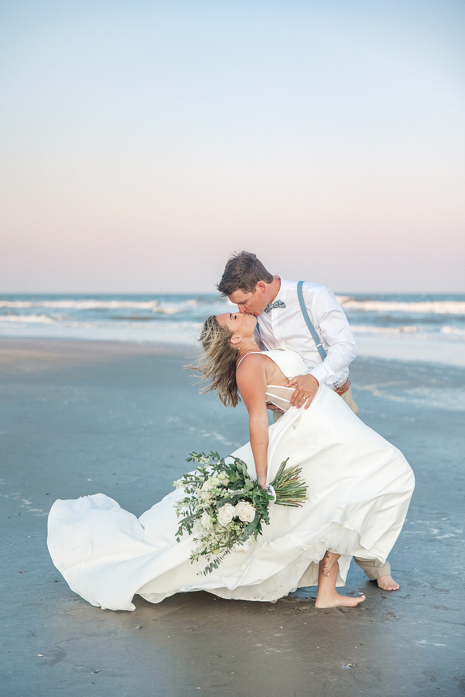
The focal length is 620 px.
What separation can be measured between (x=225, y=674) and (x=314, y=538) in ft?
2.59

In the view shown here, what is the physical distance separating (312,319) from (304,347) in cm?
20

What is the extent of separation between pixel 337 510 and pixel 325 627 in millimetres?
565

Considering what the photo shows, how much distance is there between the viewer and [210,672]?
2.60m

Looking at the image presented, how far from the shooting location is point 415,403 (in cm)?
912

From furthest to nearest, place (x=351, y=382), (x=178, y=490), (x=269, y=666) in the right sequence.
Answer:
(x=351, y=382) > (x=178, y=490) > (x=269, y=666)

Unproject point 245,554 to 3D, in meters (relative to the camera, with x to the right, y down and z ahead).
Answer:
(0.07, 1.08, 3.24)

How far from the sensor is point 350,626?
3080 mm

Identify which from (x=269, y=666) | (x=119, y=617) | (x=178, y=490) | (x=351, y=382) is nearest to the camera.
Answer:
(x=269, y=666)

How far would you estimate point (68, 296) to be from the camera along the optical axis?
72.8m

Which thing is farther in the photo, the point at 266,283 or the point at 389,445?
the point at 266,283

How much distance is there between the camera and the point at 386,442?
3.34 metres

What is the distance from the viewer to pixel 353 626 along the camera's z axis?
3.07m

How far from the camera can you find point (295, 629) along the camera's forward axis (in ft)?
9.95

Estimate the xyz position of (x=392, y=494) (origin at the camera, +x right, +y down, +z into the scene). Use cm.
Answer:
(85, 77, 329)

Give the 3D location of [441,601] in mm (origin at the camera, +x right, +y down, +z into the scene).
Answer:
(1128, 1368, 3354)

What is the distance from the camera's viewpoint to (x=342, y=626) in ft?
10.1

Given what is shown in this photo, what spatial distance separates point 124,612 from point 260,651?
81cm

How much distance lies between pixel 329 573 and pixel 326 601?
149 millimetres

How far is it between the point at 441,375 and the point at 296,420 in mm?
9114

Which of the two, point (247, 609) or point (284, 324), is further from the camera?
point (284, 324)

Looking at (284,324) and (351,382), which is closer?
(284,324)

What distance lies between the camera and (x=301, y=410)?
3400mm
